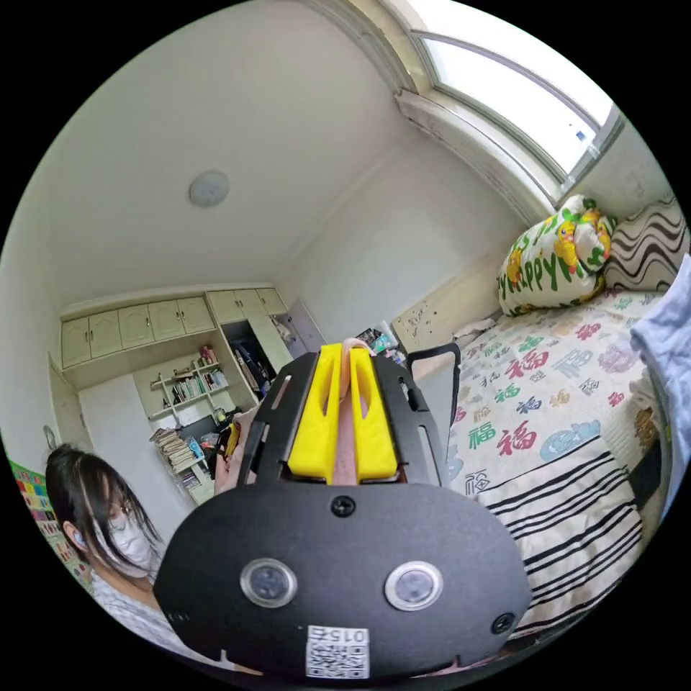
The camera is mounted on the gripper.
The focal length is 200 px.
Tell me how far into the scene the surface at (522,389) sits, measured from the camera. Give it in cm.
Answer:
The surface at (522,389) sits about 57.5 centimetres away.
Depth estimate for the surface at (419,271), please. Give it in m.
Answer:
Maybe 2.244 metres.
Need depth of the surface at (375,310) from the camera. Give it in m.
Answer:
Somewhere near 2.664 metres.
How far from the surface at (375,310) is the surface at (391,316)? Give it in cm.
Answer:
Around 23.6 centimetres.
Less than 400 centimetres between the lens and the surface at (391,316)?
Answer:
Yes
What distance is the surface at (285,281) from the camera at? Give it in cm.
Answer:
Its depth is about 342.7 centimetres.
